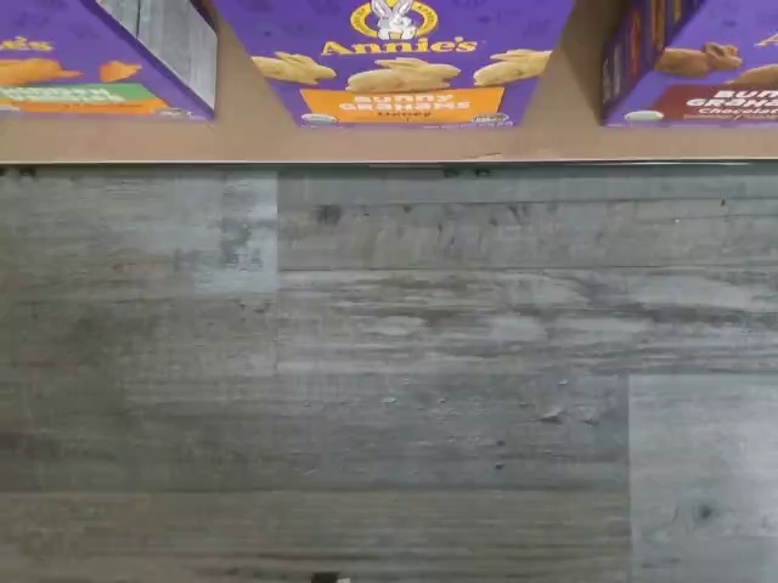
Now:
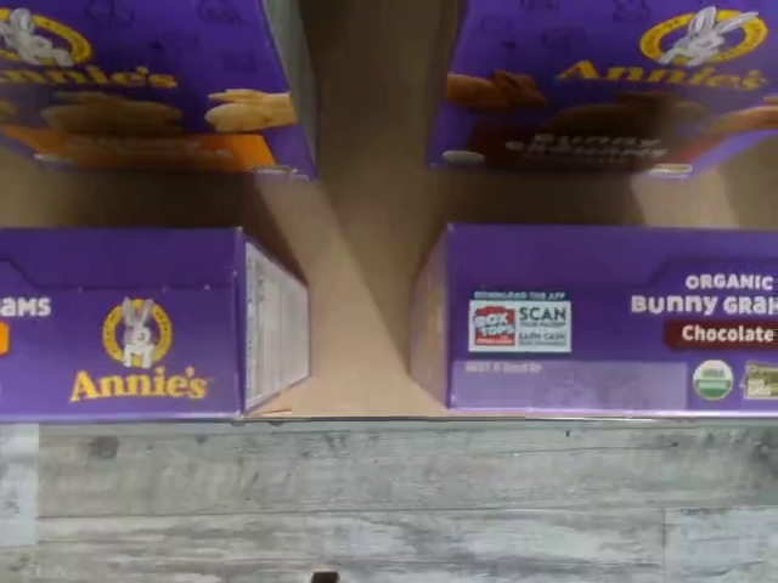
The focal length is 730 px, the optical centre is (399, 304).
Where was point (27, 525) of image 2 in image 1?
[269, 276]
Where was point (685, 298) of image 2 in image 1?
out of view
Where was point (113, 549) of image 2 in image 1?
[338, 296]
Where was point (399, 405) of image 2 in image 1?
[592, 149]
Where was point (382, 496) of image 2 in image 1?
[559, 255]
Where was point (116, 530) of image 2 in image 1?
[340, 280]
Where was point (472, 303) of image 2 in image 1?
out of view
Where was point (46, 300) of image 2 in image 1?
out of view
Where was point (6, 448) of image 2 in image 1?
[251, 215]
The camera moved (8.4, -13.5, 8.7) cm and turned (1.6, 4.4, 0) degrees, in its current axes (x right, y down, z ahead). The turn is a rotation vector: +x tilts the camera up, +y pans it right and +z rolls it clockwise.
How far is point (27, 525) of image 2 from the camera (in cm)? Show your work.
Match in image 1: (269, 276)
Lens distortion: small
With the camera's turn undone = (269, 276) rotated by (-1.6, -4.4, 0) degrees = (210, 296)
Shift in y = 296 - 525 = -229 px
Pixels from centre = 296 - 304 = -8 px
Depth = (focal length * move down - pixels from centre * move ahead) / shift = (730 * (-13.5) - (-8) * 8.7) / (-229) = (-9855 - (-69.6)) / (-229) = -9785.4 / (-229) = 42.7 cm
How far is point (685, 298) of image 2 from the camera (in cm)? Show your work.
Match in image 1: out of view, so can't triangulate
Depth by eye ~ 17.8 cm
